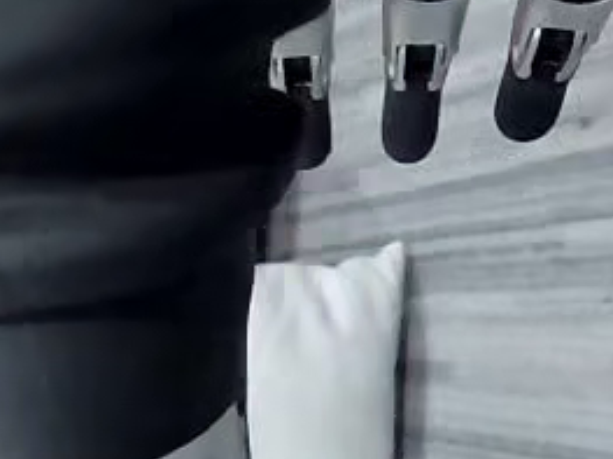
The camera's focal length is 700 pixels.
The depth at the point at (x=430, y=322) is 75.2 cm.
The depth at the point at (x=250, y=92) is 6.2 cm.
In this image, the depth of the point at (x=604, y=157) is roughly 63.6 cm.
Of the point at (x=390, y=329) and the point at (x=154, y=10), the shallower in depth is the point at (x=154, y=10).
The estimated depth of the point at (x=558, y=383) from the camera is 63.2 cm.
